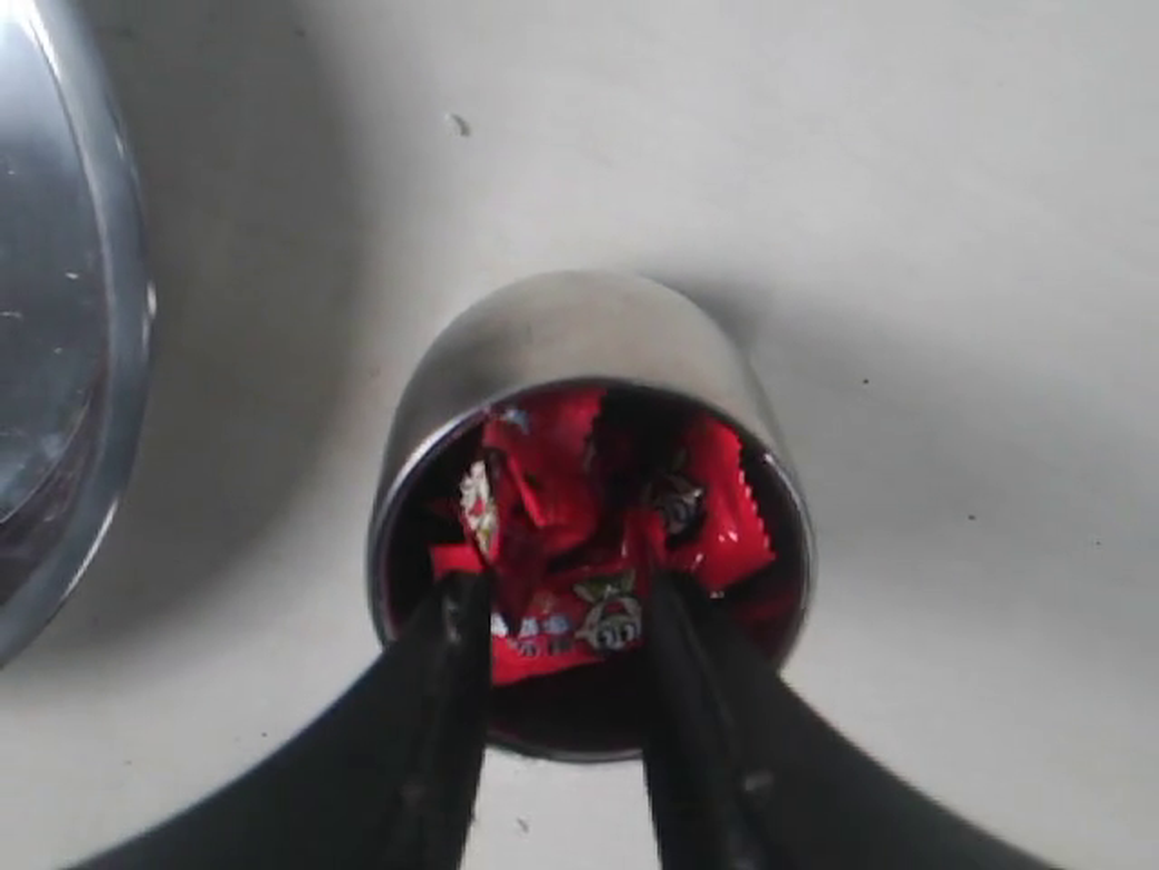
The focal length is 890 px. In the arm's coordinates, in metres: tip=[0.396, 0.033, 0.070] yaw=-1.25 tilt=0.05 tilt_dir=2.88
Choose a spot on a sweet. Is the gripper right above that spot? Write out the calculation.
Sweet: at (553, 626)
Spot straight below the gripper: (575, 556)
Offset right in the picture ≈ -0.003 m
Offset up in the picture ≈ -0.013 m
Picture right, in the arm's axes = (cos(yaw), sin(yaw)) = (cos(-1.25), sin(-1.25)) = (0.315, -0.949)
Picture up, in the arm's axes = (-sin(yaw), cos(yaw)) = (0.949, 0.315)
Move = offset right * picture right + offset up * picture up = -0.003 * (0.315, -0.949) + (-0.013) * (0.949, 0.315) = (-0.013, -0.001) m
New position = tip + move = (0.396, 0.033) + (-0.013, -0.001) = (0.383, 0.032) m
Length of the move = sqrt((-0.013)^2 + (-0.001)^2) = 0.013 m
Lined up (within 0.02 m)? 0.013 < 0.02, so yes
